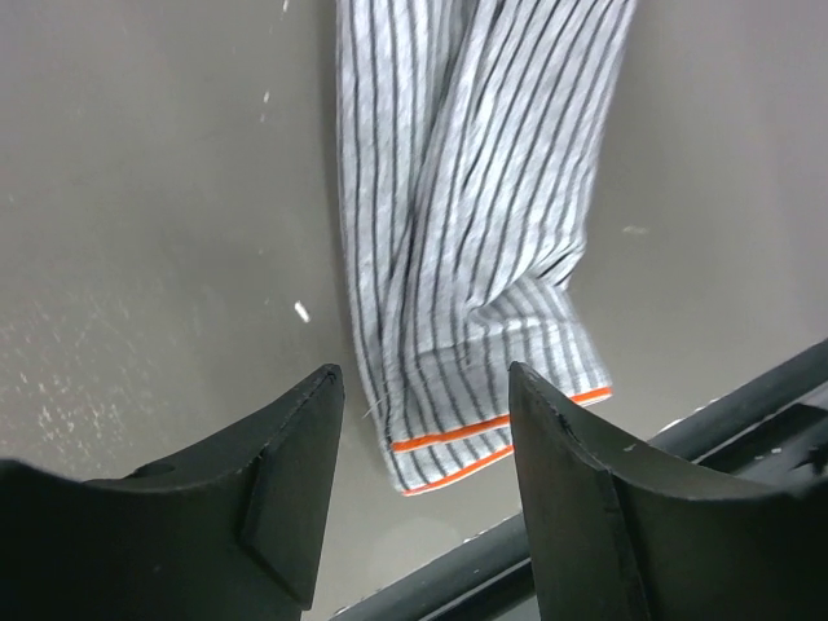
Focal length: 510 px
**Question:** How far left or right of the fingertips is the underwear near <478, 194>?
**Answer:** 0.7 in to the right.

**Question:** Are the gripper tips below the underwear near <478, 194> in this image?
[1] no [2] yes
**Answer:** [2]

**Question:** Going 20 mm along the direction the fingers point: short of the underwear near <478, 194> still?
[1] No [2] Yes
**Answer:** [2]

